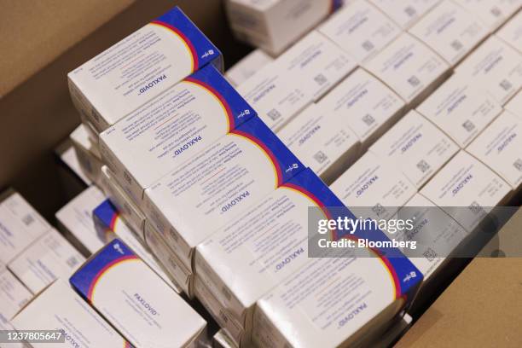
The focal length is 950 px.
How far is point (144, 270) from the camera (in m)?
0.891
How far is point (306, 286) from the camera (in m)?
0.795
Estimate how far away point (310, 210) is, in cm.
82.3
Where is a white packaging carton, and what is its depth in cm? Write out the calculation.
Pixel: (262, 247)
Opposite edges: (216, 297), (323, 184)
Apparent span = sqrt((323 - 216)^2 + (297 - 184)^2) = 156 px
Actual span: about 13.2 cm
Distance = focal length * actual span / apparent span = 950 * 13.2 / 156 = 80.4 cm
